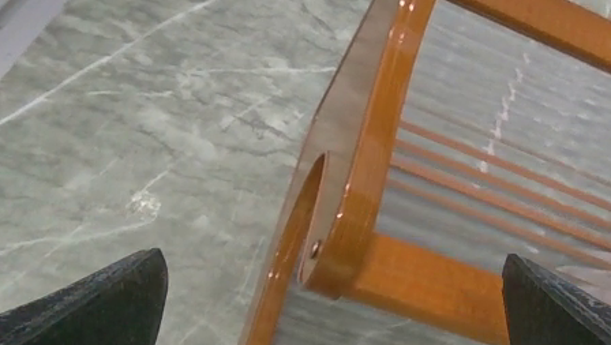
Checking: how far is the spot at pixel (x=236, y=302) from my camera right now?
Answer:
I'd say 12.3 in.
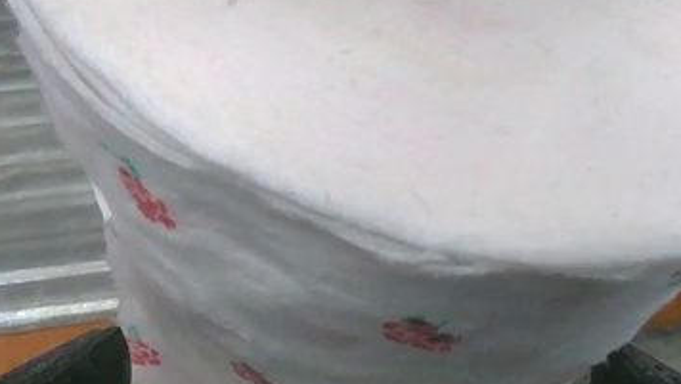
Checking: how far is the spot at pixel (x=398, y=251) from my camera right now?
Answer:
I'd say 3.0 in.
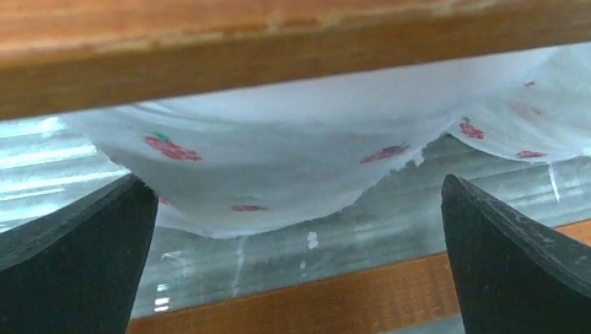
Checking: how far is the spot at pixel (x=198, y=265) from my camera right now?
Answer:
I'd say 7.4 in.
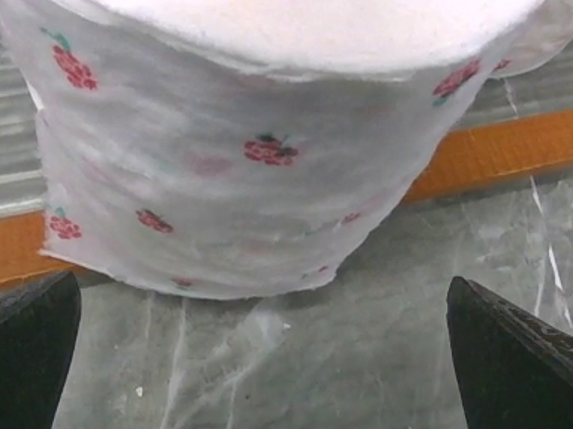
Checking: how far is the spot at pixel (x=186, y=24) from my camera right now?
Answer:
I'd say 3.5 in.
